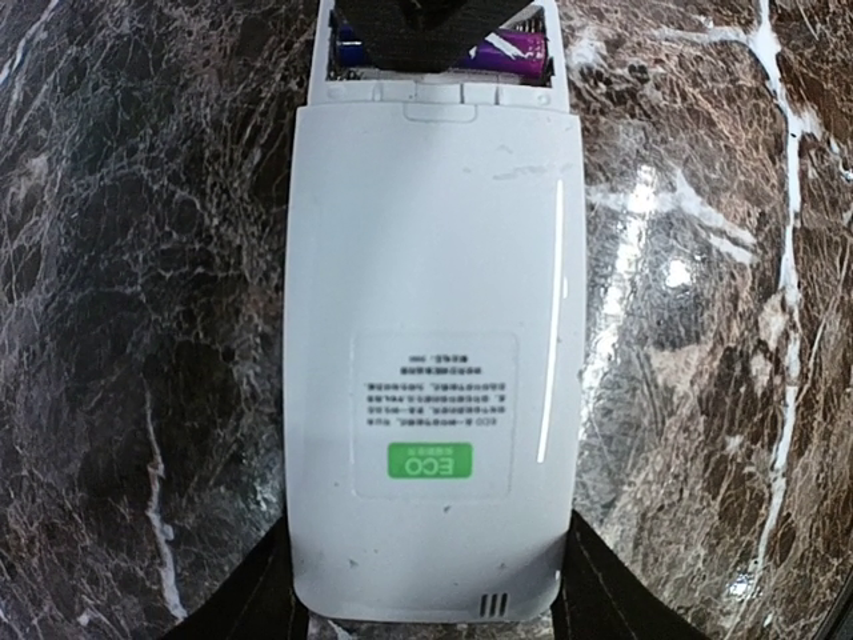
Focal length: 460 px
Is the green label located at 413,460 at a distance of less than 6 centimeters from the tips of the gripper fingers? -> Yep
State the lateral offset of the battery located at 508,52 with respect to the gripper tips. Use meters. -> 0.016 meters right
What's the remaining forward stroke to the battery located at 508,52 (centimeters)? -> 3.1 centimeters
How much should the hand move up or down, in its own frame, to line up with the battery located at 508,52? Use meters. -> 0.104 meters up
